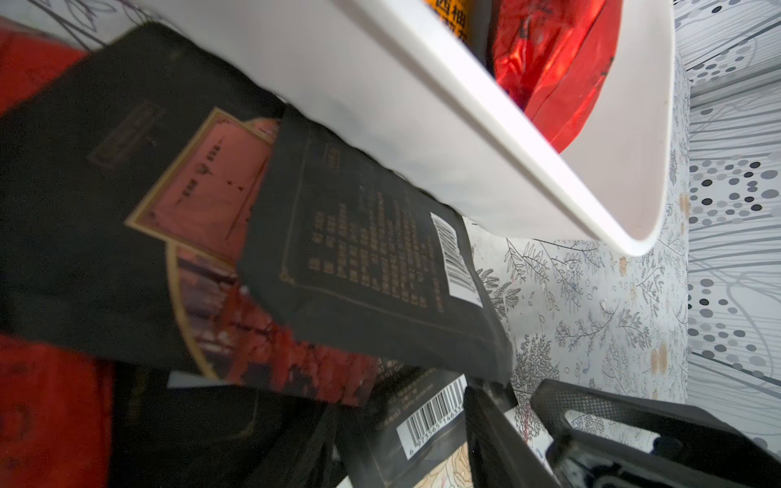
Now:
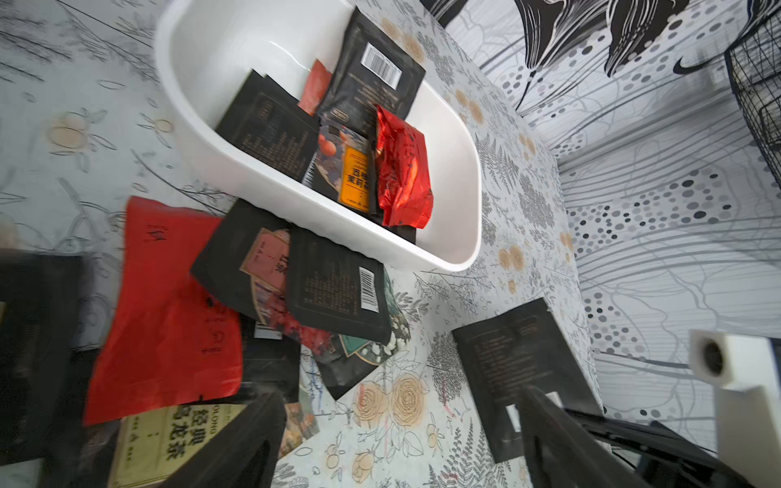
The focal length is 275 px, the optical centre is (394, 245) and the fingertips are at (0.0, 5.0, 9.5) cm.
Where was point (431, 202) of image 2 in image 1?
[595, 97]
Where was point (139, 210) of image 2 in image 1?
out of view
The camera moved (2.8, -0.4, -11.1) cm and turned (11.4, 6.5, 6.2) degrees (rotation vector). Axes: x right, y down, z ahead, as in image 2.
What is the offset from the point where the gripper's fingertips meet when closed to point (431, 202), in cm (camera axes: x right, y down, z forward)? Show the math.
In image 1: (595, 97)
Lens distortion: small
Without the rotation = (595, 97) rotated by (-11.4, -6.5, -6.2) degrees = (525, 153)
Shift in x = 525 − 431 = 94 px
Pixels from centre = 525 − 394 = 131 px
Depth = (focal length × move right − pixels from centre × move ahead) / shift = (275 × 2.8 − 131 × (-11.1)) / 94 = (770 − (-1454.1)) / 94 = 2224.1 / 94 = 23.7 cm
Right of the camera ≈ 3.2 cm
Down from the camera ≈ -3.5 cm
Offset = (right, down, depth) − fingertips = (3.2, -3.5, 23.7) − (0.0, 5.0, 9.5) = (3.2, -8.5, 14.2) cm
Would closing now pinch that exact spot? no
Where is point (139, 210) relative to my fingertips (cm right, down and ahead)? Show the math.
In image 1: out of view, so can't triangulate
Estimated depth ≈ 14.4 cm
Right of the camera = (x − centre x) × depth / focal length = (139 − 394) × 14.4 / 275 = -13.4 cm
Down from the camera = (y − centre y) × depth / focal length = (210 − 245) × 14.4 / 275 = -1.8 cm
Offset = (right, down, depth) − fingertips = (-13.4, -1.8, 14.4) − (0.0, 5.0, 9.5) = (-13.4, -6.8, 4.9) cm
Would closing now pinch that exact spot? no
